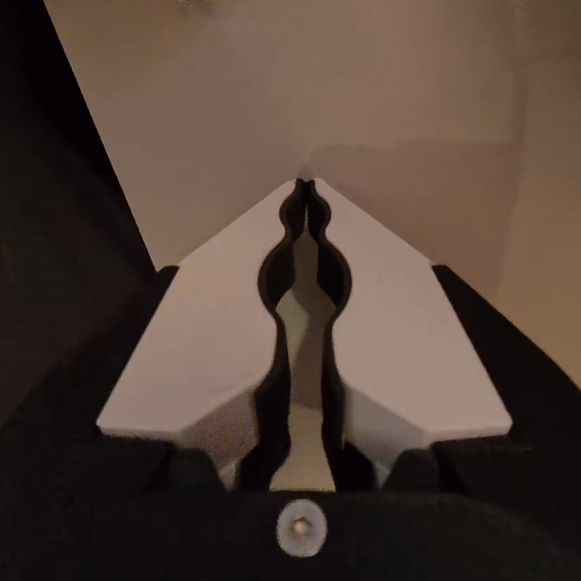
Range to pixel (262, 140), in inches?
The camera is 5.9 inches from pixel (262, 140).
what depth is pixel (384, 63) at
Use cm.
Estimated at 13.6 centimeters.
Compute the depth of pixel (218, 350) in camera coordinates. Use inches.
I'd say 3.1 inches.
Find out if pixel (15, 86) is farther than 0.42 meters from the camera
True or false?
False
